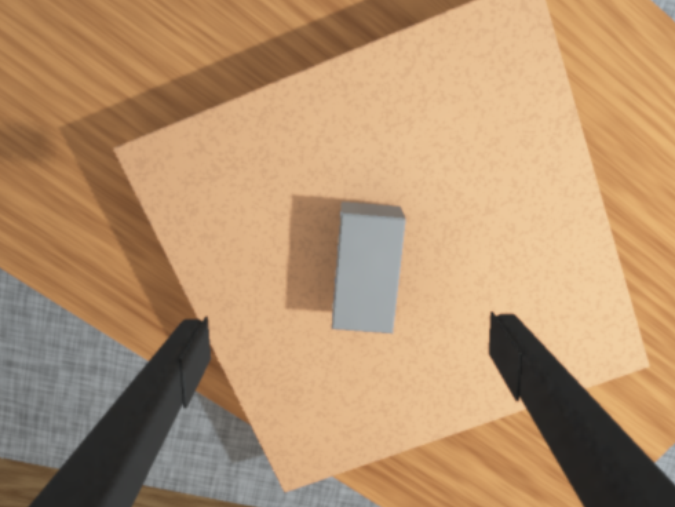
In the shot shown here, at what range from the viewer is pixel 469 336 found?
31.9 centimetres

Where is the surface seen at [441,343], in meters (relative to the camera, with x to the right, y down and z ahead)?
(0.059, 0.051, 0.321)

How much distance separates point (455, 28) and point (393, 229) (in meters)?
0.103

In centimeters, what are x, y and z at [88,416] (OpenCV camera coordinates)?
(-16.6, 10.9, 38.9)

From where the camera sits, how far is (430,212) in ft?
0.981

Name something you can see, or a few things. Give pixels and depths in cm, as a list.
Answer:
- box [471, 248]: 30.4 cm
- block [368, 267]: 27.8 cm

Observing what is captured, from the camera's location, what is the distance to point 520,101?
28.1 centimetres

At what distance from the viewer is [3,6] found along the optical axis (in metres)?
0.313

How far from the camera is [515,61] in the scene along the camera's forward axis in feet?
0.905

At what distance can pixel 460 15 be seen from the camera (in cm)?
27.0

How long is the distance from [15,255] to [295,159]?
0.193 metres

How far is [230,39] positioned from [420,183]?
135 mm

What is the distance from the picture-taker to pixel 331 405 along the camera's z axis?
0.333m

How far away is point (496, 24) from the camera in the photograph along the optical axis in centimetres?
27.1
